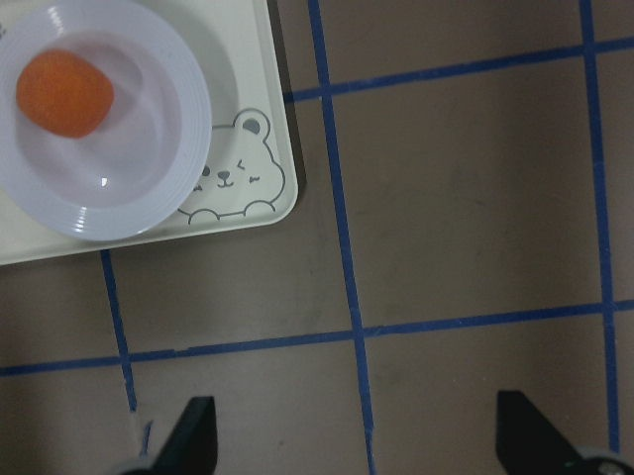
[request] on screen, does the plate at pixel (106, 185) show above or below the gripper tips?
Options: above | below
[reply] above
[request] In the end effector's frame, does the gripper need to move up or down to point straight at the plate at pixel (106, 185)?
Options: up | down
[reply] up
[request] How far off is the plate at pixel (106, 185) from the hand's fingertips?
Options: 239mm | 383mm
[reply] 383mm
